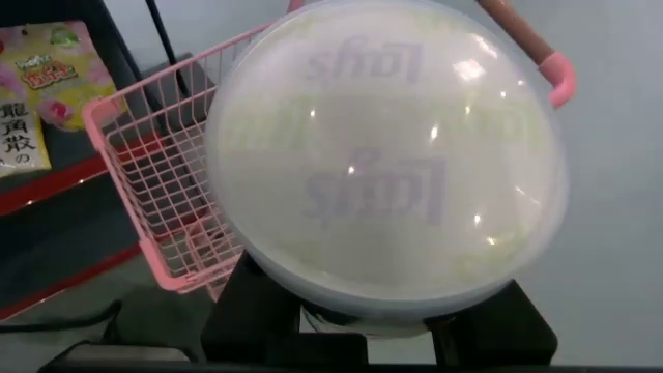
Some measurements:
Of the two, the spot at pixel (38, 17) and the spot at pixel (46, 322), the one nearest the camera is the spot at pixel (38, 17).
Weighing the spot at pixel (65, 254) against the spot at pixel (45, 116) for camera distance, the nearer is the spot at pixel (45, 116).
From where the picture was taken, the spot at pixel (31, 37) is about 535 millimeters away.
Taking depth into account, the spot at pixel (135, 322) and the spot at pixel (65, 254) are 270 millimeters apart.
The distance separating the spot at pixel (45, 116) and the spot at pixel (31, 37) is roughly 149 millimeters.
